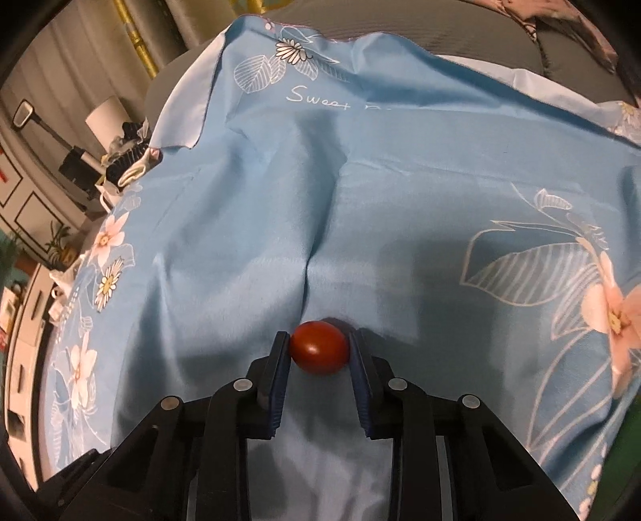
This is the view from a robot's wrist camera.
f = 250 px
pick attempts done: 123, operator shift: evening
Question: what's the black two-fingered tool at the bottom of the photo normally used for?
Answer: gripping and picking things up

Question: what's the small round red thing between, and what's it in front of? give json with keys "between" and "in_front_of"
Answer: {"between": "the two black gripper fingers", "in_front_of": "the blue flowery fabric"}

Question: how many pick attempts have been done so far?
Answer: 123 pick attempts have been done so far.

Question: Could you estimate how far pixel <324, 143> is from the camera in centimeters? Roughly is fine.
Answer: About 19 cm.

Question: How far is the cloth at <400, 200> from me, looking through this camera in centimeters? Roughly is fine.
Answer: The cloth at <400, 200> sits about 16 cm away.

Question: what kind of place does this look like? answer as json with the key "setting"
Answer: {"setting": "a room in a home"}

